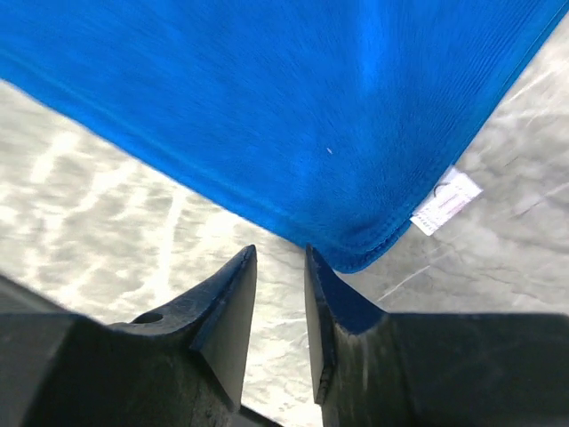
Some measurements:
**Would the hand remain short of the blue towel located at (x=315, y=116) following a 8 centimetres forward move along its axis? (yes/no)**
No

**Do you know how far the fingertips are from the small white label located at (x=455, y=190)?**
The gap is 3.1 inches.

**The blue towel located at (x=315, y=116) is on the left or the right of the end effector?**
Right for the blue towel located at (x=315, y=116).

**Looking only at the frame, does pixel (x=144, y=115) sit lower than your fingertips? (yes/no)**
No.

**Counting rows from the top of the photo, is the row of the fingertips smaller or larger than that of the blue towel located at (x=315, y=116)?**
The row number is larger for the fingertips.

